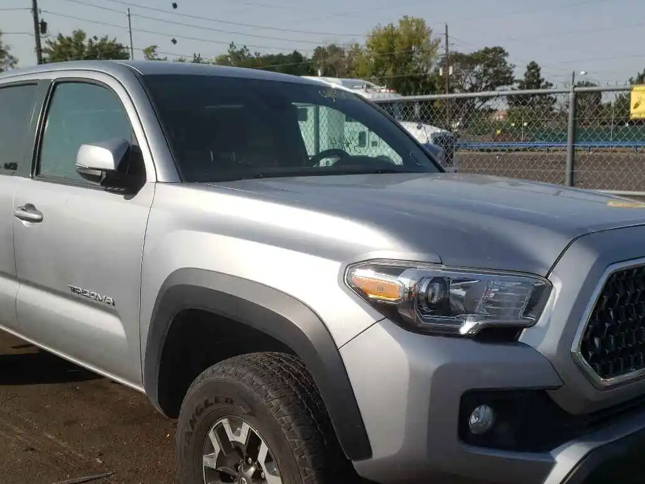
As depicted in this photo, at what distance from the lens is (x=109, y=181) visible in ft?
10.8

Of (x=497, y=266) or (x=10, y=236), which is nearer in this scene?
(x=497, y=266)

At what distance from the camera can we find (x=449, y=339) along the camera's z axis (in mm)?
2284

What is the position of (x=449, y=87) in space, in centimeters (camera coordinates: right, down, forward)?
(898, -1082, 5705)

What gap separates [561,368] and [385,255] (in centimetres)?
61

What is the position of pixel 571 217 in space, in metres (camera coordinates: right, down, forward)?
(0.84, -0.08, 2.73)

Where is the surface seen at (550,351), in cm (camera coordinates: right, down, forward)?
(66, 32, 231)

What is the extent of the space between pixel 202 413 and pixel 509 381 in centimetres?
113

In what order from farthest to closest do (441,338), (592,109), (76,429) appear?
(592,109), (76,429), (441,338)

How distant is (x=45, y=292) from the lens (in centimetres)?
382

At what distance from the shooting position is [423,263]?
2.35 m

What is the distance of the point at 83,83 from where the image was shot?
3.91 meters

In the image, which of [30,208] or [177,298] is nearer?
[177,298]

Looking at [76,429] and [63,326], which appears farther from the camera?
[76,429]

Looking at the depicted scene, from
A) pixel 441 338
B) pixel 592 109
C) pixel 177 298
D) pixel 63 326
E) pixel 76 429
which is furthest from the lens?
pixel 592 109

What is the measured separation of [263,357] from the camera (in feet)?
8.87

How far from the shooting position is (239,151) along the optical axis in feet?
11.8

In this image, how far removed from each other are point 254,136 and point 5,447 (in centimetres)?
212

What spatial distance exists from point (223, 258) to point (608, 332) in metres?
1.30

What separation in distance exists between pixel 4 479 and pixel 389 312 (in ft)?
7.95

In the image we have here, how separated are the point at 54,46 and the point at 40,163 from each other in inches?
1823

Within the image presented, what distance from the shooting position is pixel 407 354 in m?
2.24

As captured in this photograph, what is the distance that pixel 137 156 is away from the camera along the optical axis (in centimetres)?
333
